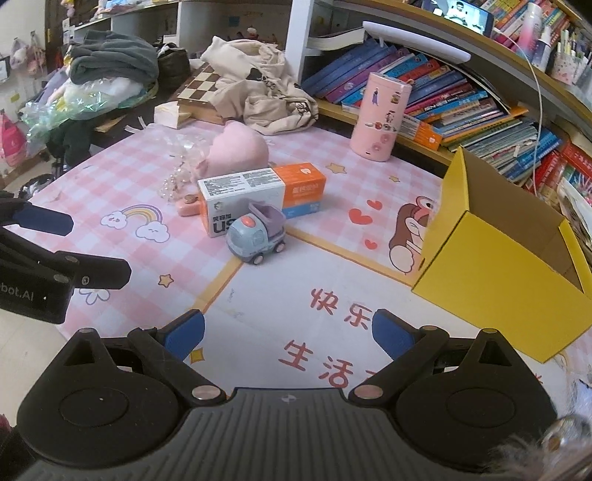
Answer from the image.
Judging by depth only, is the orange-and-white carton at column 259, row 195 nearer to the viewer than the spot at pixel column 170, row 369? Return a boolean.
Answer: false
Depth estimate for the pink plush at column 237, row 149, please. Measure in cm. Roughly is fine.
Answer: Roughly 33 cm from the viewpoint.
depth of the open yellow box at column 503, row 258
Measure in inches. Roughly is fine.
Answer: The camera is 8 in from the open yellow box at column 503, row 258.
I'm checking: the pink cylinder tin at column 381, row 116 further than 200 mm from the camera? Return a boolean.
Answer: true
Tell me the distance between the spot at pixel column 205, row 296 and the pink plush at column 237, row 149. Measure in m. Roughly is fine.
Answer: Close to 0.19 m.
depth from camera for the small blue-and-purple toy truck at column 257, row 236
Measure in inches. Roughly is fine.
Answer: 10 in or so.
